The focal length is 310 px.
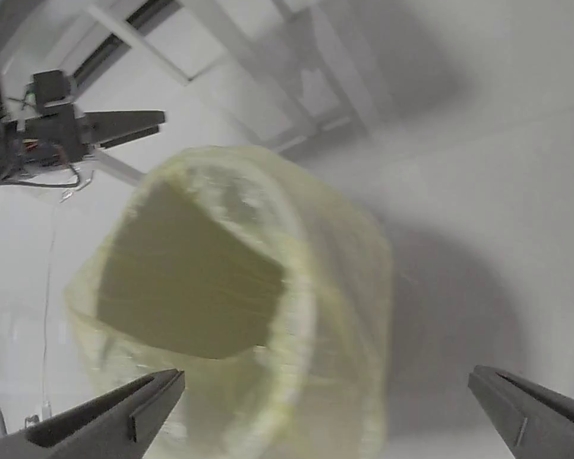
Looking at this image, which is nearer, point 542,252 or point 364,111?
point 542,252

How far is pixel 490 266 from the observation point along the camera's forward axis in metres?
0.302

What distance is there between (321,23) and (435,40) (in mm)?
265

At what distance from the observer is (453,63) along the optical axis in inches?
15.33

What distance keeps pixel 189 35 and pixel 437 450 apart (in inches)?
47.09

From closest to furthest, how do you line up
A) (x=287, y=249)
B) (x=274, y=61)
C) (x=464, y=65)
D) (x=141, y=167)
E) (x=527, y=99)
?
(x=287, y=249) → (x=527, y=99) → (x=464, y=65) → (x=274, y=61) → (x=141, y=167)

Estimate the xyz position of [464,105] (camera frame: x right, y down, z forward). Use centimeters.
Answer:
(24.3, -17.3, 36.5)

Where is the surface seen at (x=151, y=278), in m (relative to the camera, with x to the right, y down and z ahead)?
(-0.139, 0.049, 0.302)

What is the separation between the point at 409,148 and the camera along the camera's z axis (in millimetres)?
394

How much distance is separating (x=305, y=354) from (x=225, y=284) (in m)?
0.225

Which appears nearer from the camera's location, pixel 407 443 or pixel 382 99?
pixel 407 443

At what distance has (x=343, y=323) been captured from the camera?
159mm

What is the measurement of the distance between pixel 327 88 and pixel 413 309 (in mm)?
388

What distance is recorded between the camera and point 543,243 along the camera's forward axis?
273 millimetres

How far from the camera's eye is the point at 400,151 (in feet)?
1.311

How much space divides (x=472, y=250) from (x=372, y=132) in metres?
0.222

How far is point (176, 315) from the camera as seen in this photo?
12.31 inches

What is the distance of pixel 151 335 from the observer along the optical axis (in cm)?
28.7

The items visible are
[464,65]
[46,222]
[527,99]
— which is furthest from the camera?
[46,222]

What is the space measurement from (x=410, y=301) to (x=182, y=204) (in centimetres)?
27.1

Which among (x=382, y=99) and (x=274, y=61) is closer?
(x=382, y=99)

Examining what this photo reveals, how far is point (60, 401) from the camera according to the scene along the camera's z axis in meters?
0.711

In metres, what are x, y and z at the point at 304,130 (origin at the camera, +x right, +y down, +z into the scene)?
(0.026, -0.157, 0.473)
